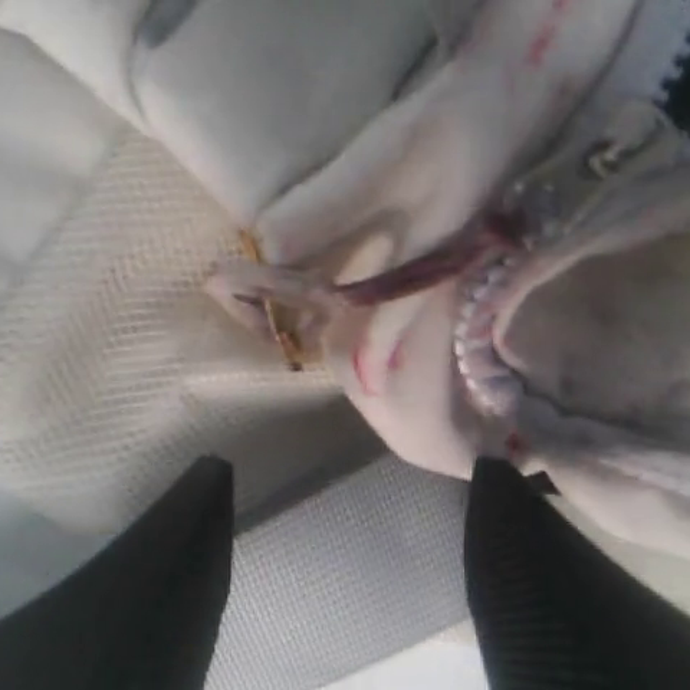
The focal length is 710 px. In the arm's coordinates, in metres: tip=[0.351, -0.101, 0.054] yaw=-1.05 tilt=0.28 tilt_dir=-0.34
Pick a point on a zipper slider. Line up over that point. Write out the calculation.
Zipper slider: at (557, 194)
Going straight down, the gripper lands at: (339, 471)
Error right in the picture: about 0.024 m
Error up in the picture: about 0.051 m
Picture right, in the arm's axes = (cos(yaw), sin(yaw)) = (cos(-1.05), sin(-1.05)) = (0.498, -0.867)
Picture up, in the arm's axes = (-sin(yaw), cos(yaw)) = (0.867, 0.498)
Move = error right * picture right + error up * picture up = 0.024 * (0.498, -0.867) + 0.051 * (0.867, 0.498) = (0.056, 0.005) m
Goal = tip + move = (0.351, -0.101) + (0.056, 0.005) = (0.407, -0.096) m
Distance to move = sqrt(0.056^2 + 0.005^2) = 0.056 m
Lined up already (within 0.02 m)? 0.056 >= 0.02, so no
